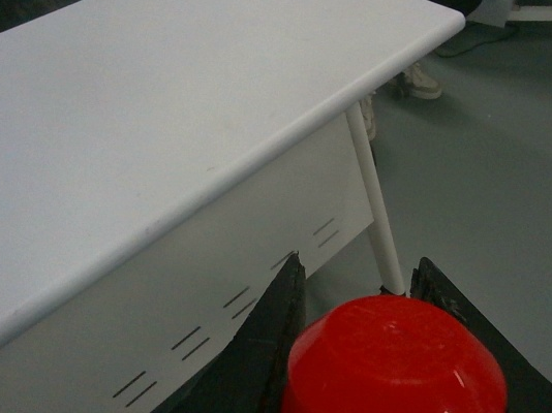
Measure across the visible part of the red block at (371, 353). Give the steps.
Physical span: about 3.4 cm
Opposite edges: (289, 353), (490, 353)
Span in the image = 490 - 289 = 201 px
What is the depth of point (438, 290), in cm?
8.2
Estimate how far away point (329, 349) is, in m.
0.06
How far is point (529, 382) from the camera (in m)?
0.06
